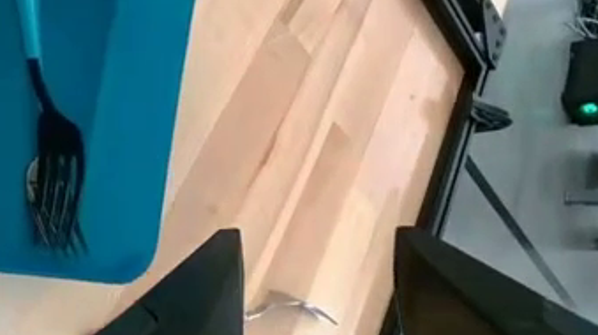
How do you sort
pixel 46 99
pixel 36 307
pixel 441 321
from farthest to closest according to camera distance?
pixel 36 307, pixel 46 99, pixel 441 321

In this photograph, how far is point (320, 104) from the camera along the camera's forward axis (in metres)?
0.456

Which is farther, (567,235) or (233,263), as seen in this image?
(567,235)

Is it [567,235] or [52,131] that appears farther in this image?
[567,235]

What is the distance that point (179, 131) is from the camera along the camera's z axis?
0.355 metres

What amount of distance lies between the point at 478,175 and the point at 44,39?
7.845 ft

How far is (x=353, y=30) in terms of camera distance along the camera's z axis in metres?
0.493

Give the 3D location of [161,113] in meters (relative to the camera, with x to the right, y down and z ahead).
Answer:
(-0.068, -0.027, 0.277)

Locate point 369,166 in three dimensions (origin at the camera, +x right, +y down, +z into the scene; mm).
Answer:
(59, -1, 499)

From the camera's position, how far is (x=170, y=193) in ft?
1.138

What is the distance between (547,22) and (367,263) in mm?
3199

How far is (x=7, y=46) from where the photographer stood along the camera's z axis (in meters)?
0.277

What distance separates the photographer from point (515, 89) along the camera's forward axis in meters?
2.882

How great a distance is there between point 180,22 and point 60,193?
0.347 feet

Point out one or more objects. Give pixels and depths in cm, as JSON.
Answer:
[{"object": "blue-handled fork", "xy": [39, 78], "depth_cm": 25.3}]

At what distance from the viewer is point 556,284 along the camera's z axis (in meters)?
3.113

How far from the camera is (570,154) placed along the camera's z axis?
3.401 metres

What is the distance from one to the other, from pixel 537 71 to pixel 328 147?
2.945 metres
